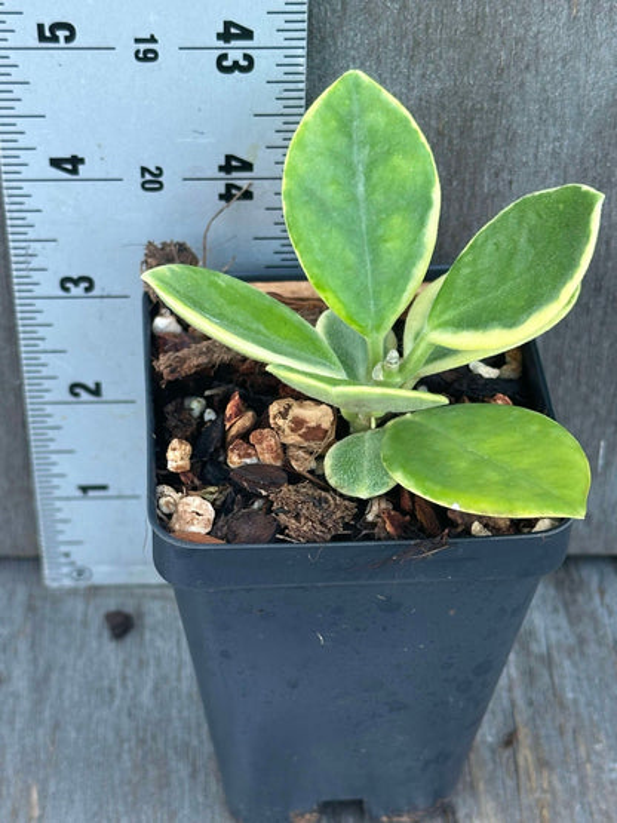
Say whether the spot at pixel (558, 377) sits closer to the lens than the variegated hoya plant does.
A) Yes B) No
B

Report the depth value at the green leaf near (361, 202).
A) 0.45 metres B) 1.15 metres C) 0.28 metres D) 0.72 metres
C

Tell me the distance from the viewpoint to the black plastic pot near (349, 657).
A) 0.21 metres B) 0.30 metres
B

Given the spot at pixel (472, 160) and the spot at pixel (512, 227), return the one closer to the camera.
A) the spot at pixel (472, 160) B) the spot at pixel (512, 227)
B

In three-dimensional space, how far apart are the spot at pixel (512, 227) and the black plastic pot near (349, 657)?
A) 0.08 metres B) 0.27 metres C) 0.15 metres
A

The spot at pixel (289, 625) is how far from the camera?
A) 0.43 metres B) 0.29 metres C) 0.20 metres D) 0.63 metres
B

